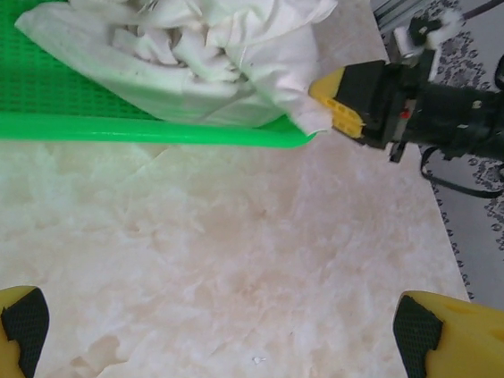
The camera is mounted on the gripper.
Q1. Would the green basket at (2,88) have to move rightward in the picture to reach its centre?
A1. Yes.

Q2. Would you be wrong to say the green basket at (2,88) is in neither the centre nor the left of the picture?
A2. Yes.

